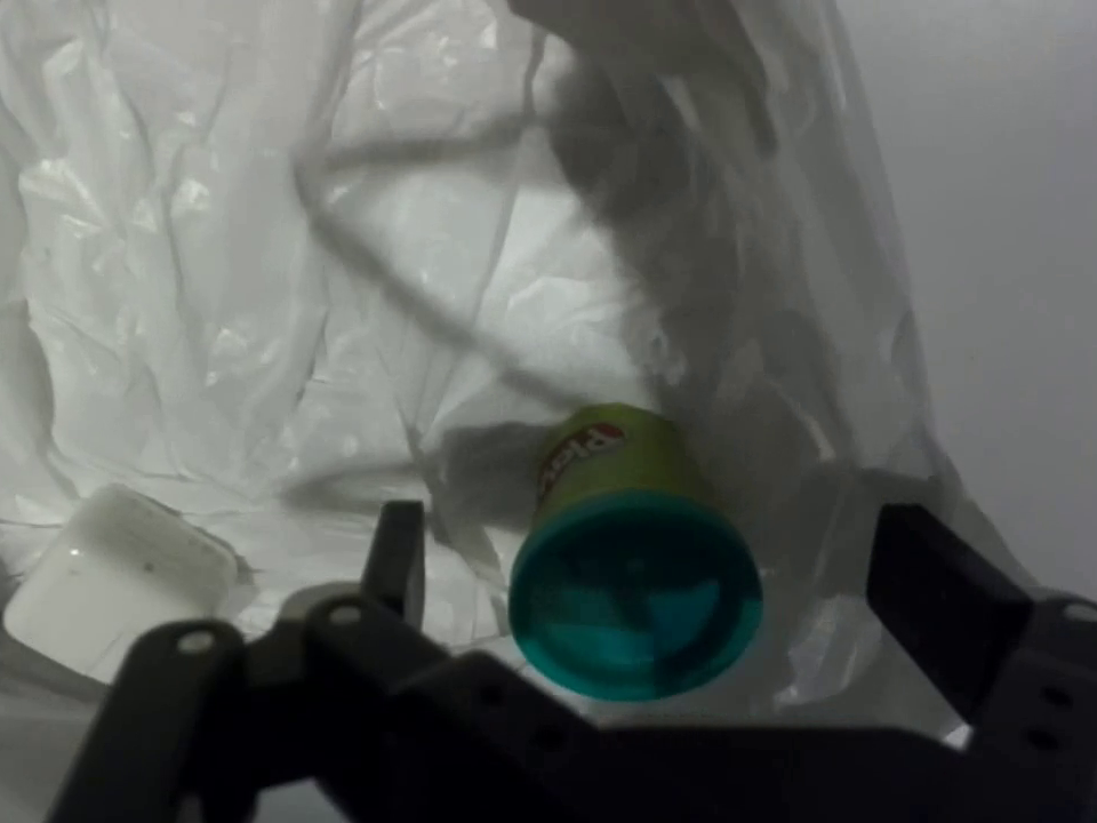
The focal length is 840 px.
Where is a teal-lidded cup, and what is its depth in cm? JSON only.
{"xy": [634, 560], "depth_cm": 17.4}
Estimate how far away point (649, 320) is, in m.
0.20
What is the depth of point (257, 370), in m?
0.21
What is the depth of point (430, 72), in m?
0.17
